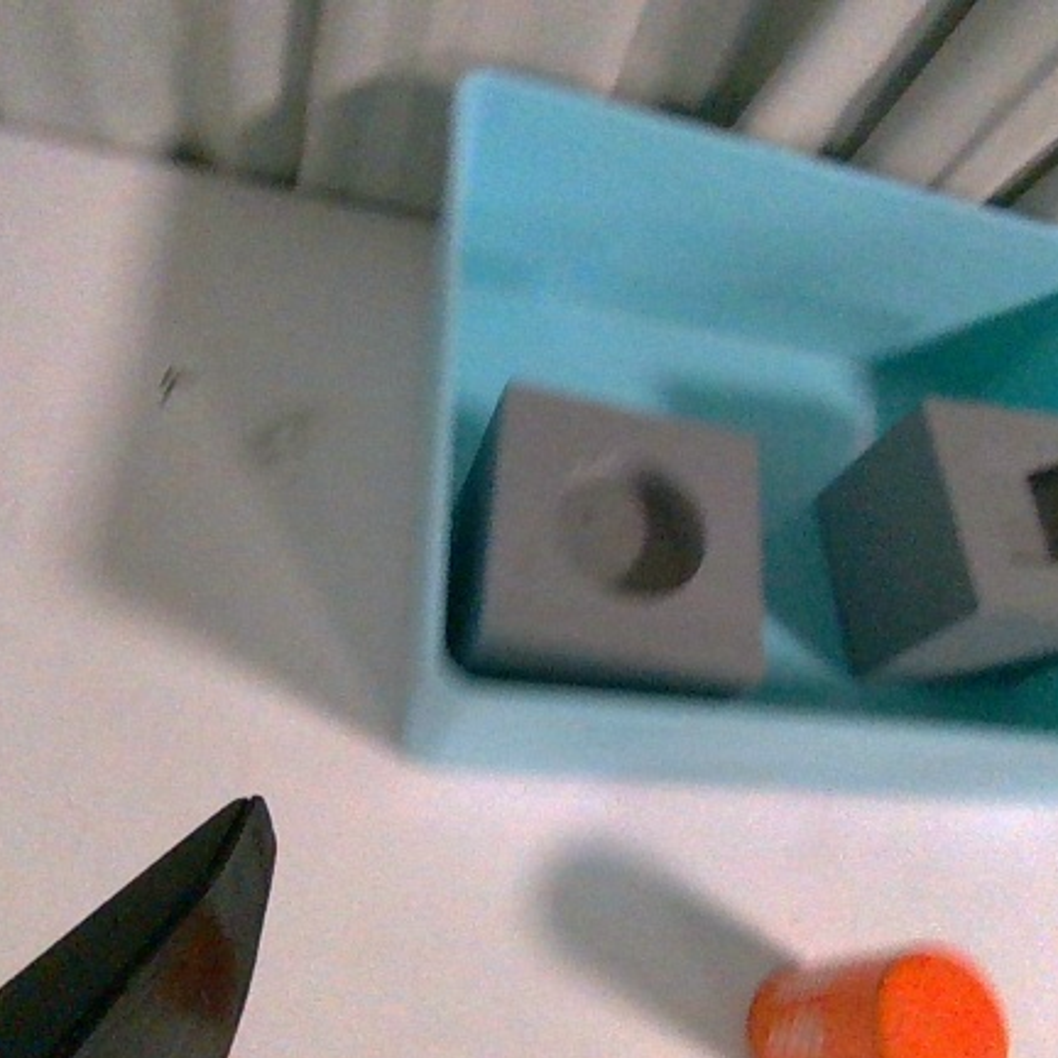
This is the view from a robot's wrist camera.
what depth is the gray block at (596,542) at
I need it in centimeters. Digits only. 31.1
